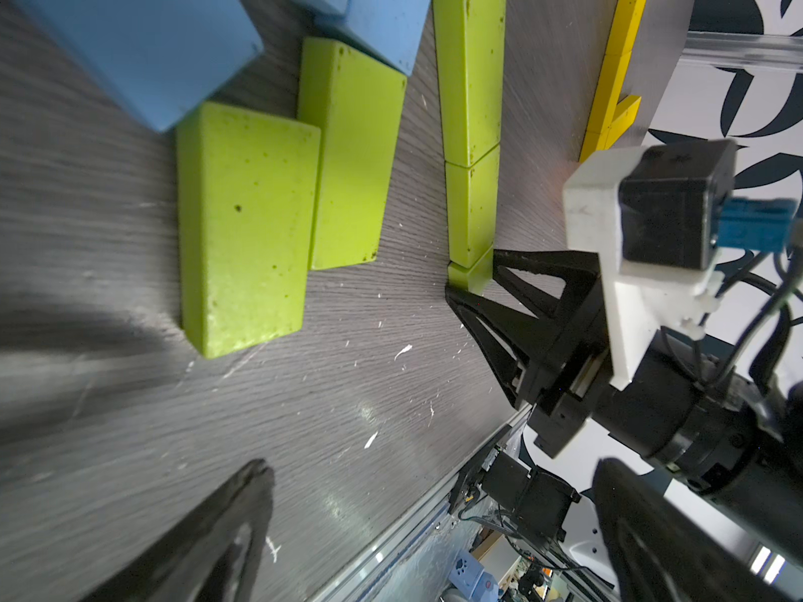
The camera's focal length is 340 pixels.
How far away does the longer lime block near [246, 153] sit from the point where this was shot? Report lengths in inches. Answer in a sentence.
From where the picture was taken, the longer lime block near [246, 153] is about 3.2 in away.
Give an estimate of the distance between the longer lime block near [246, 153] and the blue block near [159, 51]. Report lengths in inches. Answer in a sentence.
The 3D distance between the longer lime block near [246, 153] and the blue block near [159, 51] comes to 0.9 in.
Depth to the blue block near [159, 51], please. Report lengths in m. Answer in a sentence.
From where the picture was taken, the blue block near [159, 51] is about 0.062 m away.
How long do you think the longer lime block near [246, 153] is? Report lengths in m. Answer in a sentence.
At full length, the longer lime block near [246, 153] measures close to 0.060 m.
